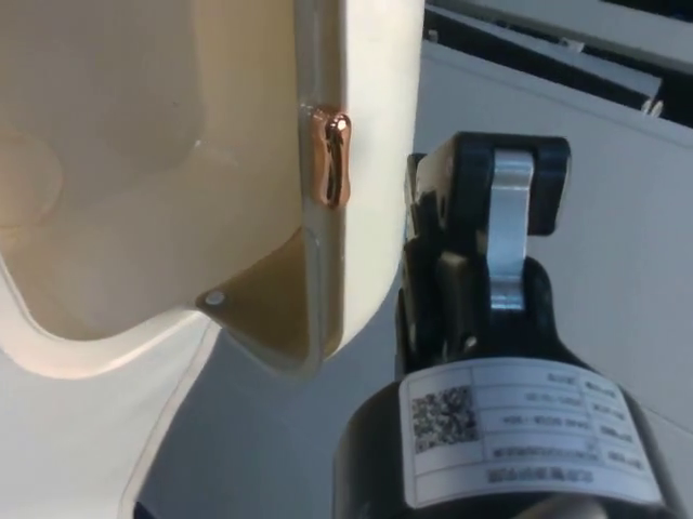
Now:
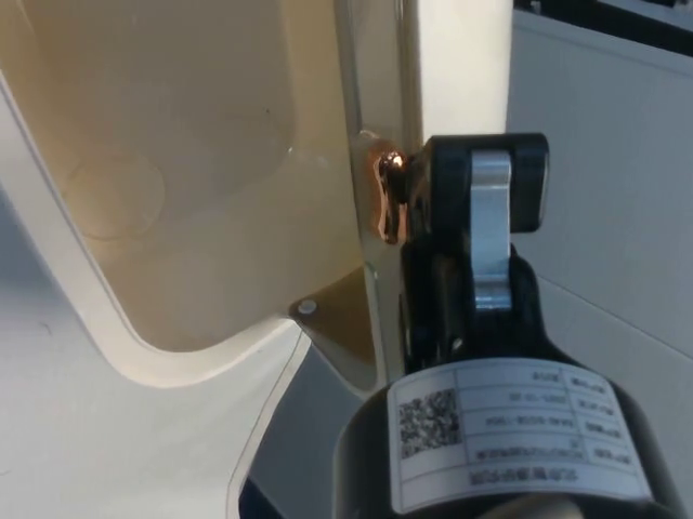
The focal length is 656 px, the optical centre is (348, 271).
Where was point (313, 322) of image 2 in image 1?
[222, 313]
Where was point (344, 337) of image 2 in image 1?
[254, 327]
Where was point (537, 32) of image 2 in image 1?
[435, 58]
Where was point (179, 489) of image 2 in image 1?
[66, 501]
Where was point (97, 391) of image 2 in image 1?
out of view
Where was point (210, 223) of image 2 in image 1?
[112, 214]
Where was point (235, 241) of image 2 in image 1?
[138, 233]
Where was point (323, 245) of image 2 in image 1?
[232, 239]
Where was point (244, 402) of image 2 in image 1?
[140, 408]
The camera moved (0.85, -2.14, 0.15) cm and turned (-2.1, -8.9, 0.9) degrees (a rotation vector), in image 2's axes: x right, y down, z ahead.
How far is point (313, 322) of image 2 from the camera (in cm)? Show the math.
Match in image 1: (222, 313)
Lens distortion: small
With the camera's turn undone = (222, 313) rotated by (2.1, 8.9, -0.9) degrees = (326, 289)
Shift in y = 289 - 322 = -33 px
Pixels from centre = 289 - 271 = 18 px
Depth = (focal length * move down - pixels from centre * move ahead) / shift = (656 * (-2.14) - 18 * 0.15) / (-33) = (-1403.84 - 2.7) / (-33) = -1406.54 / (-33) = 42.6 cm
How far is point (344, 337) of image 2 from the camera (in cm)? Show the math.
Match in image 1: (254, 327)
Lens distortion: small
With the camera's turn undone = (254, 327) rotated by (2.1, 8.9, -0.9) degrees = (357, 303)
Shift in y = 303 - 337 = -34 px
Pixels from centre = 303 - 271 = 32 px
Depth = (focal length * move down - pixels from centre * move ahead) / shift = (656 * (-2.14) - 32 * 0.15) / (-34) = (-1403.84 - 4.8) / (-34) = -1408.64 / (-34) = 41.4 cm
